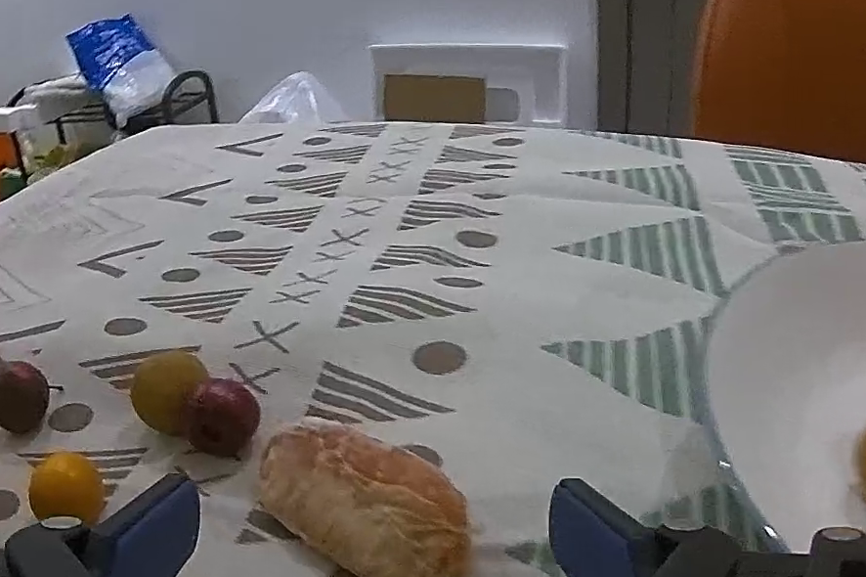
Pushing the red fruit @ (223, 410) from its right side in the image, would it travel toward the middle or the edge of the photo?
The edge.
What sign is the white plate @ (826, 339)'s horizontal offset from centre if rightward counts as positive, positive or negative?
Positive.
